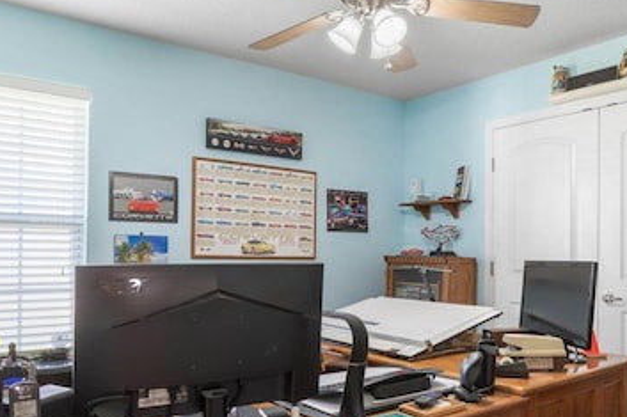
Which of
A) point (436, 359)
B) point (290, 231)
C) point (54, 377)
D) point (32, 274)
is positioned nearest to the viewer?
point (54, 377)

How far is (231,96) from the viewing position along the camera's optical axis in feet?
13.6

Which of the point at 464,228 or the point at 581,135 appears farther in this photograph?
the point at 464,228

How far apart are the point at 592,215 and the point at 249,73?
105 inches

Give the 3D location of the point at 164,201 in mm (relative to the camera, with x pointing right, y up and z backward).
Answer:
(-1005, 35, -3767)

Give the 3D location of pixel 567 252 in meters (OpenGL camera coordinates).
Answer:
(1.80, -0.32, -3.78)

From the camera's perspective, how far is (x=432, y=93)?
4.86m

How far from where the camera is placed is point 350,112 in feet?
15.7

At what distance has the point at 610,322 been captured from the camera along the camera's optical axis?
3486 millimetres

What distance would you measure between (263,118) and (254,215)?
0.75 metres

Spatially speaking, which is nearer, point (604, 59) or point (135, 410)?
point (135, 410)

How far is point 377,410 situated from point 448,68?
125 inches

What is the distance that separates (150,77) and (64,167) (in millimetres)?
825

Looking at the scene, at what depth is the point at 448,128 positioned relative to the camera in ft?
15.4

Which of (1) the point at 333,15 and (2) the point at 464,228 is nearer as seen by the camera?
(1) the point at 333,15

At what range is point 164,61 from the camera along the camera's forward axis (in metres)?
3.83

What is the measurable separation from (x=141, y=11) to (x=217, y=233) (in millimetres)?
1498

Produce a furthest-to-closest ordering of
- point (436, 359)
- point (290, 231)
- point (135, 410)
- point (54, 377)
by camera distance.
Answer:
point (290, 231) → point (436, 359) → point (54, 377) → point (135, 410)

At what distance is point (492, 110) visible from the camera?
4.35 metres

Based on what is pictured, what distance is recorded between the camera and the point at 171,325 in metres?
1.20

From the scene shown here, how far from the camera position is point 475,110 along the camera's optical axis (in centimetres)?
449

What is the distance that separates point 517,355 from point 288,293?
1.14 metres

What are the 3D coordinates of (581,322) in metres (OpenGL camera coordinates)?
(1.08, -0.46, -2.11)
